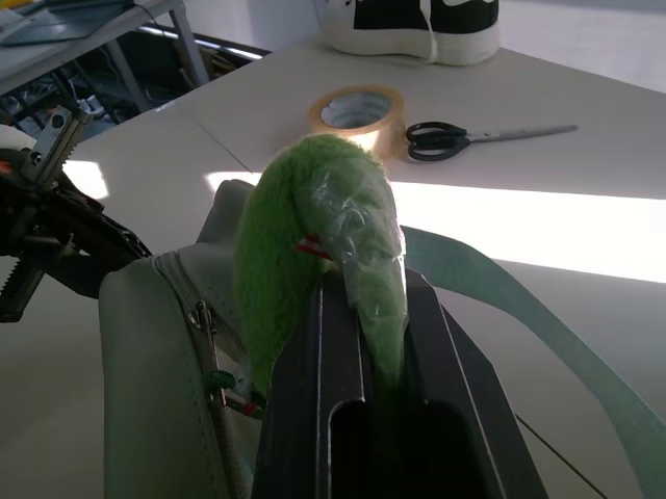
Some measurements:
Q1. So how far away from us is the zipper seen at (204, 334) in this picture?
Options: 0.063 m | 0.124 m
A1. 0.124 m

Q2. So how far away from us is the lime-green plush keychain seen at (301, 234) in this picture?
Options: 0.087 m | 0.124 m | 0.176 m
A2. 0.087 m

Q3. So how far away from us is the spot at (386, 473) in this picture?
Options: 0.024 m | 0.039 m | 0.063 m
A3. 0.063 m

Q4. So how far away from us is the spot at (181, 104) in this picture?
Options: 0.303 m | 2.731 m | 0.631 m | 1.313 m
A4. 0.631 m

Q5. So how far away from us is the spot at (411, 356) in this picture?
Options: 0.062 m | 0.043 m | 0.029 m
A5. 0.062 m

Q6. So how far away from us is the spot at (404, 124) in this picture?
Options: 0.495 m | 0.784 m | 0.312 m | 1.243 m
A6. 0.495 m

